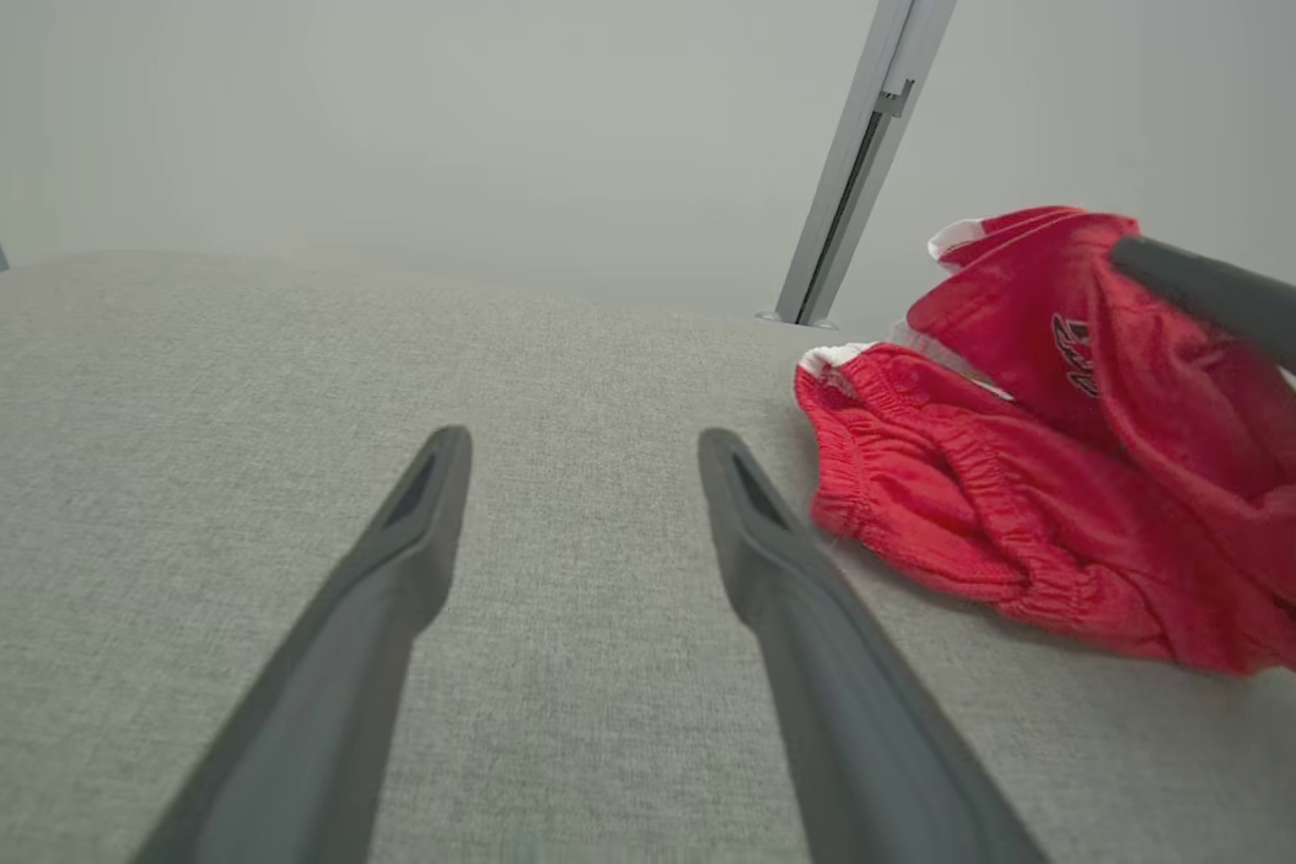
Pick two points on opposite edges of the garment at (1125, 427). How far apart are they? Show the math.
Actual span: about 12.8 cm
Edge pixels: (1058, 633), (1183, 253)
Span in the image = sqrt((1183 - 1058)^2 + (633 - 253)^2) = 400 px
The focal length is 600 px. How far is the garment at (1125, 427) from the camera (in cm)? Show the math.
Distance from the camera = focal length * actual span / span in the image = 600 * 12.8 / 400 = 19.2 cm
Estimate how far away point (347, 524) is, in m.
0.206
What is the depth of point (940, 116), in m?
0.591
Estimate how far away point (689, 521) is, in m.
0.227
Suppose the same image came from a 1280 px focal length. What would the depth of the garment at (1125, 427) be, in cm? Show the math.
Distance from the camera = focal length * actual span / span in the image = 1280 * 12.8 / 400 = 41.0 cm
